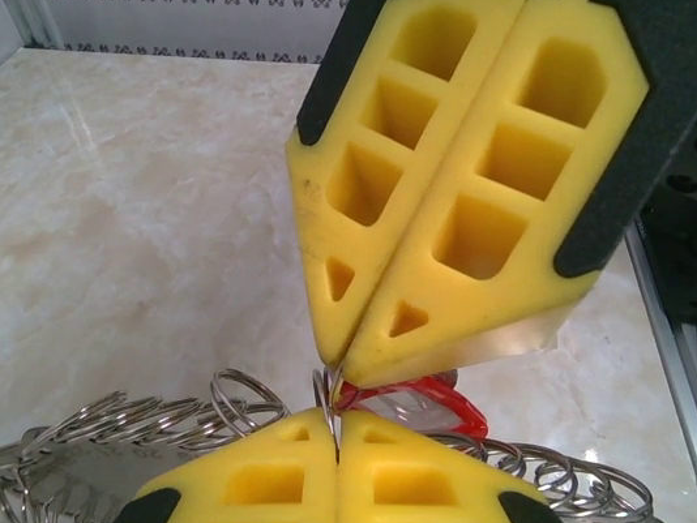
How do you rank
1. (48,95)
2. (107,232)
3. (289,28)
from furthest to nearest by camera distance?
(289,28) > (48,95) > (107,232)

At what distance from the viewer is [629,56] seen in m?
0.07

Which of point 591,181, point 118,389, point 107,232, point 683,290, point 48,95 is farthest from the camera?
point 48,95

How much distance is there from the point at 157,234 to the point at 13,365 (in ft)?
0.47

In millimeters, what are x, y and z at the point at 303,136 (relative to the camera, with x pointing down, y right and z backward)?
(-20, -7, -82)

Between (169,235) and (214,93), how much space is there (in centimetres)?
22.9

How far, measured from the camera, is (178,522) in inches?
2.30

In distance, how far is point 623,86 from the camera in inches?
2.56

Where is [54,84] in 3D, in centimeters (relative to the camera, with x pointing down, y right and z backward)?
(-21.3, -35.3, -59.7)

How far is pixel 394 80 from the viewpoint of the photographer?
0.08 metres

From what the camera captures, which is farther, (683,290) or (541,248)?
(683,290)

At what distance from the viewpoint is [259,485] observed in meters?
0.07

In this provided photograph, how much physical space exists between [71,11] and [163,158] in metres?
0.39

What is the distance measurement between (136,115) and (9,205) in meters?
0.16

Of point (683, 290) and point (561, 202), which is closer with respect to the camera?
point (561, 202)

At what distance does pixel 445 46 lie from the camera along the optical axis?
8.0cm

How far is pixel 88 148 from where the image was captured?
0.51 meters

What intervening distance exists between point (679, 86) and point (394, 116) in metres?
0.04

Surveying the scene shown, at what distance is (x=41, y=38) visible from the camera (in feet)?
2.35

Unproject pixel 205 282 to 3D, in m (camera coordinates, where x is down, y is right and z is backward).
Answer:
(0.016, -0.109, -0.388)

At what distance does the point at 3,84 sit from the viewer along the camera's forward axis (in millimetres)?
599
